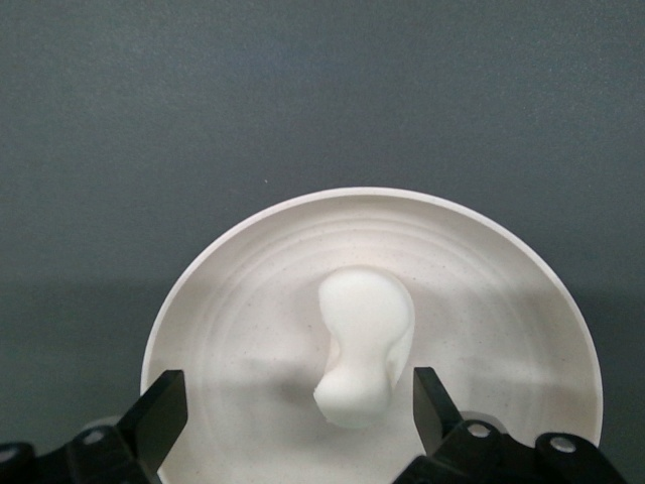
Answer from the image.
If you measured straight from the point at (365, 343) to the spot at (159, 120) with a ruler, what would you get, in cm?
14.1 centimeters
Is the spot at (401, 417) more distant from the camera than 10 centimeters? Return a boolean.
true
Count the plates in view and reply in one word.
One
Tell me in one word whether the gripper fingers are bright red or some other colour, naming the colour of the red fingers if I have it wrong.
Black
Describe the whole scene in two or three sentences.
A round, off-white plate sits on a plain dark grey surface, with a smooth white object resting on it. The object is rounded at both ends and narrower in the middle. Two black gripper fingers reach in from the bottom corners of the view.
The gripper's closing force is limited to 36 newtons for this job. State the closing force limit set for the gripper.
36 newtons
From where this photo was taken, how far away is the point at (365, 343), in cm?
17.7 centimeters
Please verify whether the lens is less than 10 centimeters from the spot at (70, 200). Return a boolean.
false
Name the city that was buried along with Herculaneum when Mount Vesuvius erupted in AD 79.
Pompeii was buried along with Herculaneum in that eruption.
